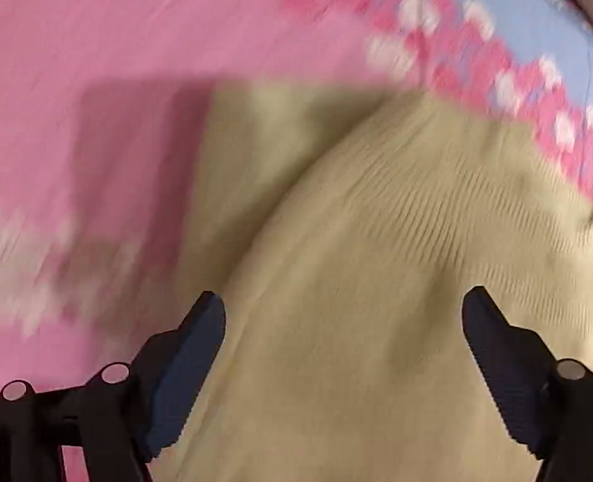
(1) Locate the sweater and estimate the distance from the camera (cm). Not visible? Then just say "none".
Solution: [407, 284], 23.8cm
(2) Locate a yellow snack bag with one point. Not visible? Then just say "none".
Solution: none
